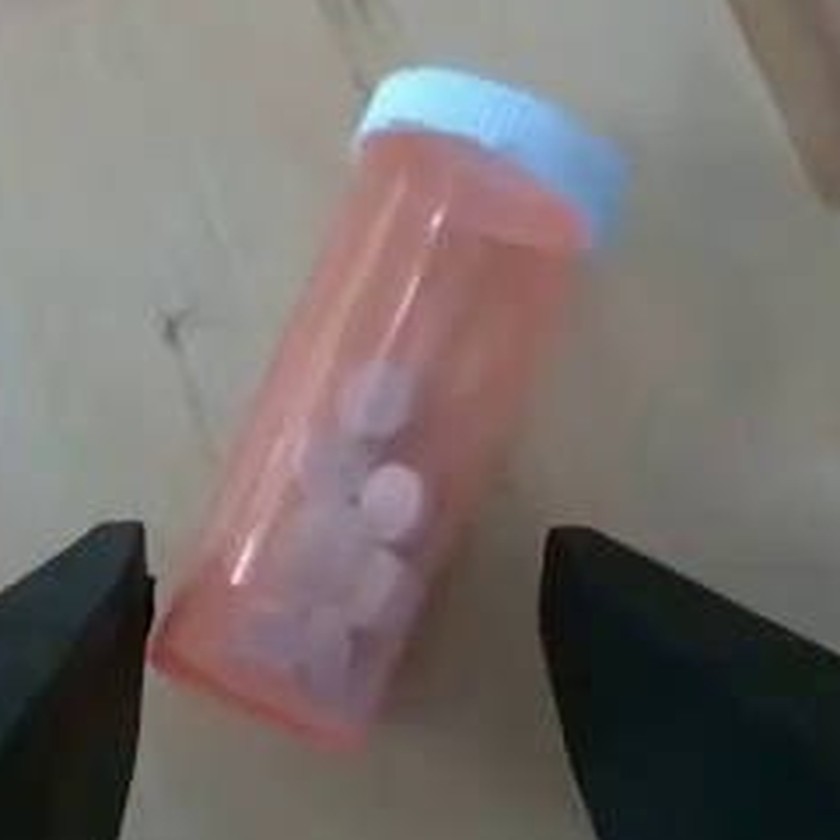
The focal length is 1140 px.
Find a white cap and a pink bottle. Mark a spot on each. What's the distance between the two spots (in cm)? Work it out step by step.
White cap: at (432, 99), depth ≈ 11.1 cm
Pink bottle: at (484, 194), depth ≈ 11.6 cm
Offset in the image plane ≈ 1.0 cm
Depth offset = 11.6 - 11.1 = 0.5 cm
Straight-line distance = sqrt(offset in the image plane^2 + depth offset^2) = sqrt(1.0^2 + 0.5^2) = 1.1 cm
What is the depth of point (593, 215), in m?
0.112
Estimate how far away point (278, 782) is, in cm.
11.8
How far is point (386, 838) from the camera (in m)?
0.116
